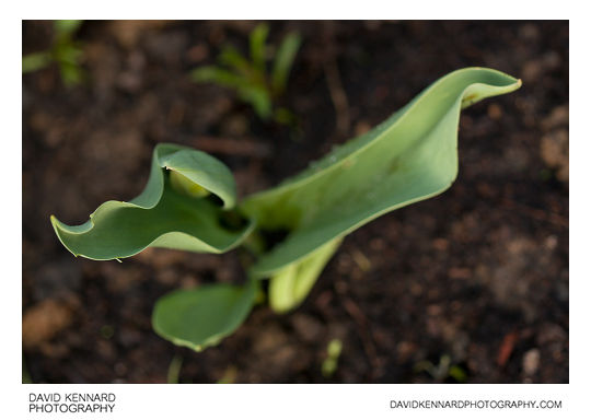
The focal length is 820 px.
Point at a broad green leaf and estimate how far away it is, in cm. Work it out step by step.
Position in the image: (373, 171)
Opposite edges: (251, 269), (511, 77)
Apparent span = √((511 - 251)² + (269 - 77)²) = 323 px
True span ≈ 9.5 cm
Depth = focal length × true span / apparent span = 820 × 9.5 / 323 = 24.1 cm
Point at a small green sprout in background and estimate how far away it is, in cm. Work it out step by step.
Position in the image: (255, 73)
Opposite edges: (193, 70), (288, 78)
Apparent span = √((288 - 193)² + (78 - 70)²) = 95 px
True span ≈ 3.9 cm
Depth = focal length × true span / apparent span = 820 × 3.9 / 95 = 33.7 cm
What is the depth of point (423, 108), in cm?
22.7
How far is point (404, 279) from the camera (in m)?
0.311
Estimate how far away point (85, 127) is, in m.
0.349
